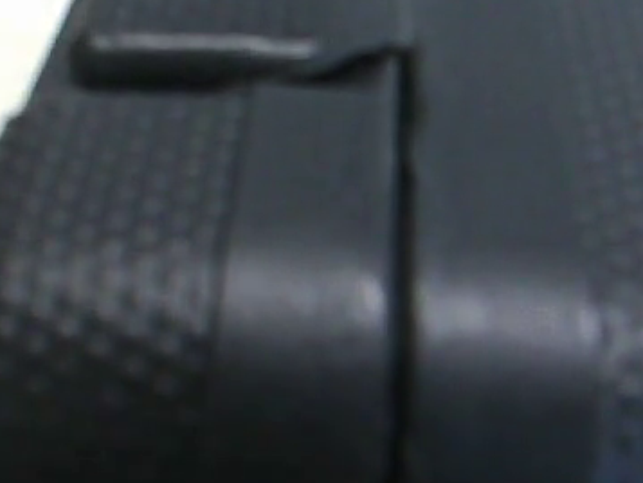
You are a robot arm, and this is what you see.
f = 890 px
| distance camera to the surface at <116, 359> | 5.3 centimeters |
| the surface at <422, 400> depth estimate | 5.4 centimeters |
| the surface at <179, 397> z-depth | 5.3 centimeters |
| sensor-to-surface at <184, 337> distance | 5.3 centimeters |
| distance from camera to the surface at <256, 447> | 5.4 centimeters |
